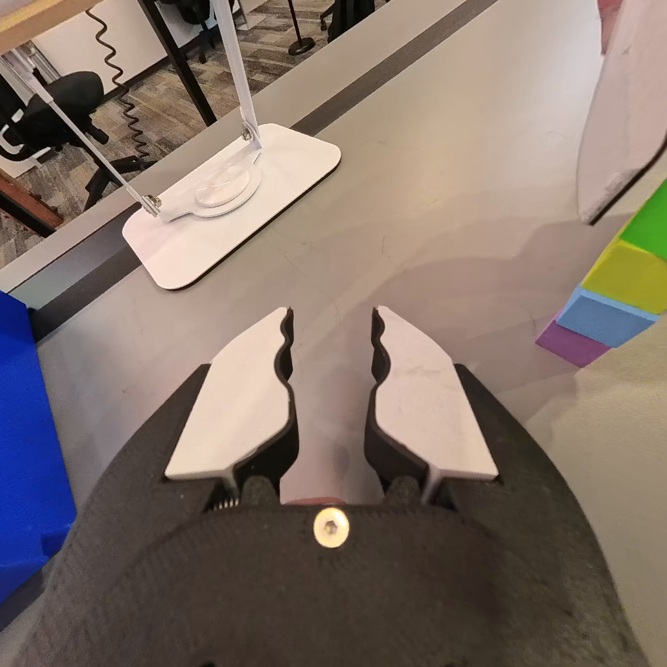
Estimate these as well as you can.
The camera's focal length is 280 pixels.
**When you look at this photo, can you tell me which of the two, the spot at 615,616 or the green foam cube located at 649,231, is positioned farther away from the camera that took it?**
The green foam cube located at 649,231.

**I'd like to know which is nearer the camera: the spot at 635,543 or the spot at 9,136.**
The spot at 635,543.

**How far away from the viewer does the spot at 139,89 sit?**
3040 mm.

**So how far away from us is the spot at 104,120 in this picture?**
2827 mm.

**Out of the spot at 248,148 and the spot at 566,255, which one is the farther away?**
The spot at 248,148.

**Estimate the real-world distance between the spot at 248,148 and the green foam cube located at 649,231.**
360 mm.

**Measure how far the spot at 566,255 and the spot at 104,120 are from each other.**
4187 mm.

**What's the 3D distance the spot at 9,136 to the spot at 615,616?**
2306 mm.

